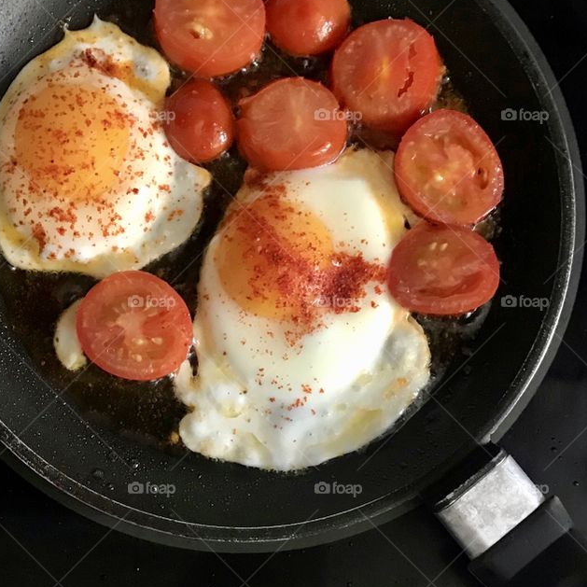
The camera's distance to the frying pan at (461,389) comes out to 45.0 centimeters.
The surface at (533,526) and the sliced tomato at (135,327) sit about 15.8 centimeters from each other.
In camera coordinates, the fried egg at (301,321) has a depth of 43.5 centimeters.
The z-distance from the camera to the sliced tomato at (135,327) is 43.4 centimeters.
